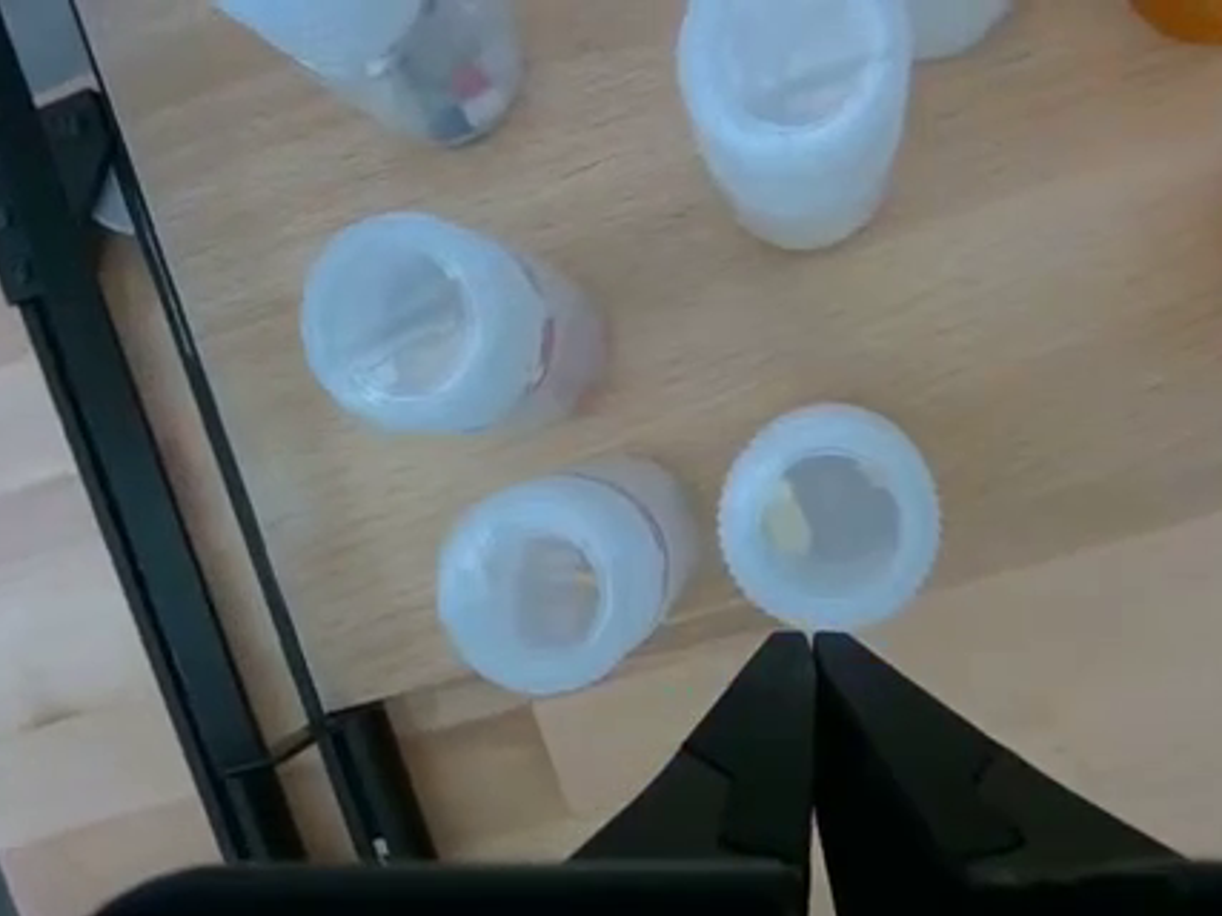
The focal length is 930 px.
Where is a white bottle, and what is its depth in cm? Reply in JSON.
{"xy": [797, 67], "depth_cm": 12.7}
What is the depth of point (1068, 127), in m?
0.175
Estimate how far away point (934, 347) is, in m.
0.183
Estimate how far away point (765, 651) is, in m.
0.102
